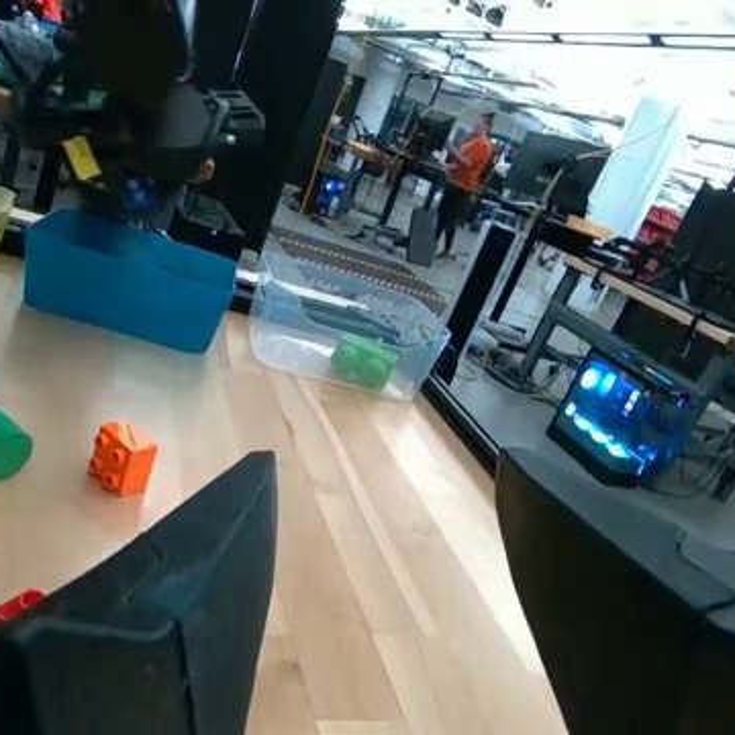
Q: Would a person facing the camera need to reach to their right to get the small orange brick at 123,456? Format: JSON
A: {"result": "yes"}
Q: Pulling the small orange brick at 123,456 to centre it in the picture: is the trailing edge its left or right side? Format: JSON
A: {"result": "left"}
